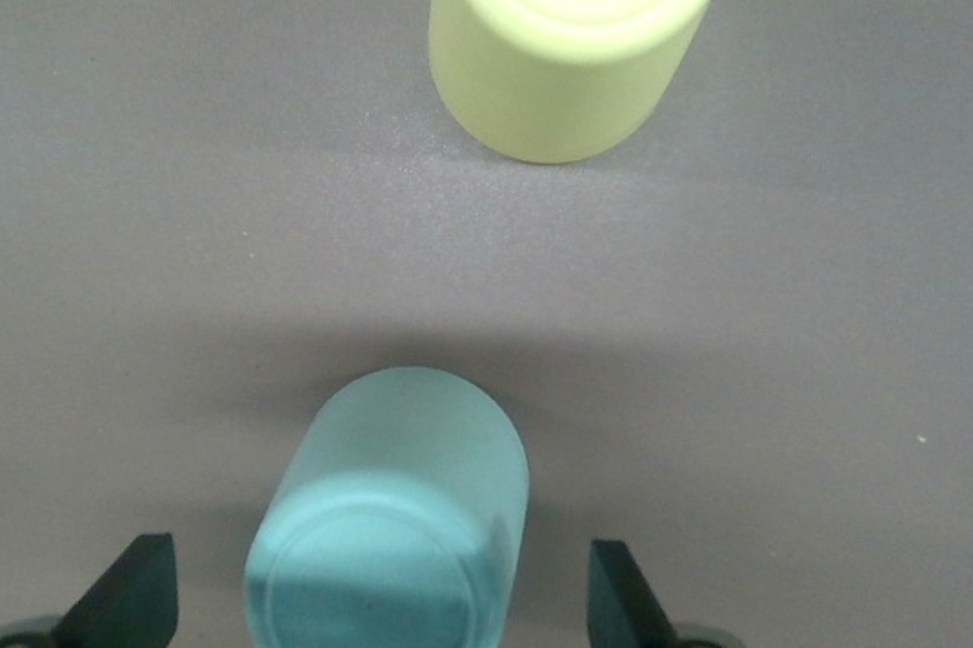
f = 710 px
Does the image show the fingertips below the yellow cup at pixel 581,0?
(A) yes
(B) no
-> (A)
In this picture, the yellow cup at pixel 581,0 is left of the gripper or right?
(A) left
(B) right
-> (B)
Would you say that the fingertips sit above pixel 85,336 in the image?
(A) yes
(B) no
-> (B)
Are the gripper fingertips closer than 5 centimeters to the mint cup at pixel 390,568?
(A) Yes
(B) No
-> (A)
